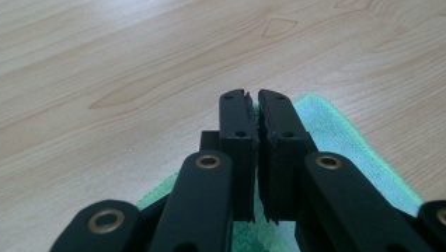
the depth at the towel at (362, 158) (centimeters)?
approx. 17.8 cm
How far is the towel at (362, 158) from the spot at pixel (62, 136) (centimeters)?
approx. 17.4 cm
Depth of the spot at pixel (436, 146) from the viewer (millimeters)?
approx. 190 mm
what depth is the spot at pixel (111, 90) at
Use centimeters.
approx. 18.9 cm
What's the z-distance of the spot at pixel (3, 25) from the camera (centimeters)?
approx. 20.4 cm
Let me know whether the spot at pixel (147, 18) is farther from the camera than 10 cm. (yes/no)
yes
